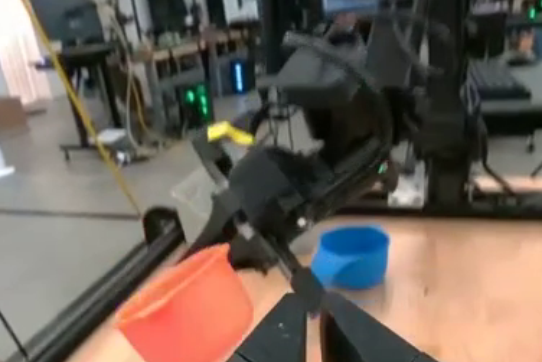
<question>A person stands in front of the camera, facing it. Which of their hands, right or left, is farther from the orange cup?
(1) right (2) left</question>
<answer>2</answer>
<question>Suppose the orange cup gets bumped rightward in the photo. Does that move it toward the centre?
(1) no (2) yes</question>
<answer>2</answer>
